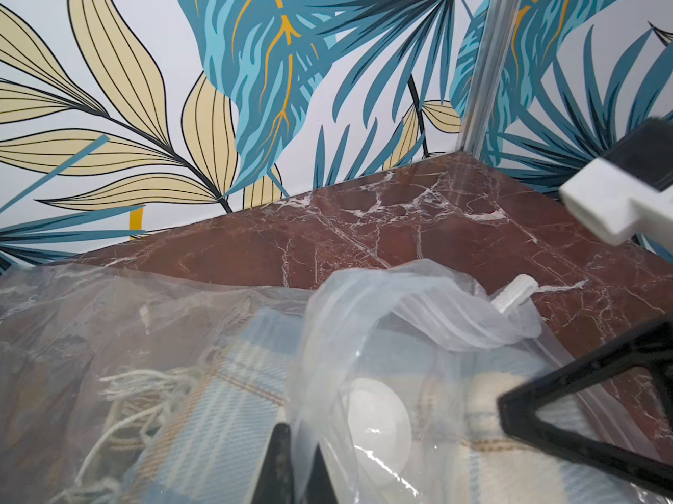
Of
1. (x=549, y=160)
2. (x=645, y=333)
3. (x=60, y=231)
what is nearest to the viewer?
(x=645, y=333)

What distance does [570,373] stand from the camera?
0.169 metres

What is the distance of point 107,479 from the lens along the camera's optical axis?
26.0 centimetres

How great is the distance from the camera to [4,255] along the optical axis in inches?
17.11

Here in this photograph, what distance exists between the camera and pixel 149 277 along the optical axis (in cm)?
43.7

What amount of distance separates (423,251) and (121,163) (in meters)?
0.450

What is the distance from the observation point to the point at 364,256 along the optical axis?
0.489 meters

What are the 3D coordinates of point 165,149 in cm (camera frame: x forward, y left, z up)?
(48.1, 25.8, 14.4)

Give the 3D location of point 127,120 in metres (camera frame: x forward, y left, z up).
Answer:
(0.436, 0.291, 0.171)

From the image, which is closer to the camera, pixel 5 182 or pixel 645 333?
pixel 645 333

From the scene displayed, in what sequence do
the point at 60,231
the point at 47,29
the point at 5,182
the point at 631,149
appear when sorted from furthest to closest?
the point at 60,231 > the point at 5,182 > the point at 47,29 > the point at 631,149

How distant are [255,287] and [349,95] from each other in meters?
0.362

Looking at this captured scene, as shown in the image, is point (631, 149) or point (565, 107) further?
point (565, 107)

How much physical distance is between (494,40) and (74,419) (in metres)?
0.822

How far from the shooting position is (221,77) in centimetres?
47.2

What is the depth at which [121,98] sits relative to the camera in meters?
0.419

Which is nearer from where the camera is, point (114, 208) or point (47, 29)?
point (47, 29)

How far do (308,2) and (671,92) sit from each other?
0.498 m

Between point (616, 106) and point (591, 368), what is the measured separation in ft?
1.831

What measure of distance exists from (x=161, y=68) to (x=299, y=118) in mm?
222

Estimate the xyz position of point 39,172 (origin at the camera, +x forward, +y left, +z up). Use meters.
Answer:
(0.410, 0.401, 0.100)

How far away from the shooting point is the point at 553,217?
1.907 feet

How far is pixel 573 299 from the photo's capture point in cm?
44.8
